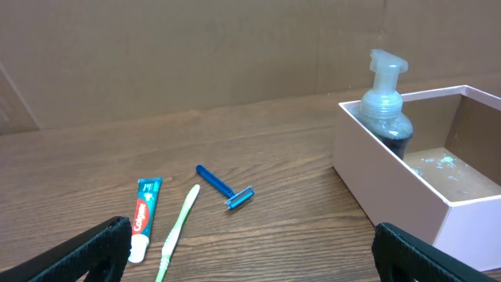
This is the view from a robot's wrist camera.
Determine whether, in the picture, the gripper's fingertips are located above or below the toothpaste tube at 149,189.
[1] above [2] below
[2]

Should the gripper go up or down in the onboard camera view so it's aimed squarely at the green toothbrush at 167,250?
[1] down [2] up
[1]

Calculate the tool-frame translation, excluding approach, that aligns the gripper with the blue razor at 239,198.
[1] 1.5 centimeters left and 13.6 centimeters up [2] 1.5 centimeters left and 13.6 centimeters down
[2]

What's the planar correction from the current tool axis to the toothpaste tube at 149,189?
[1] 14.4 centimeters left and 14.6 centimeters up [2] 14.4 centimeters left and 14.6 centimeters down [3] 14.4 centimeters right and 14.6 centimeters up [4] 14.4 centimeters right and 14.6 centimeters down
[2]

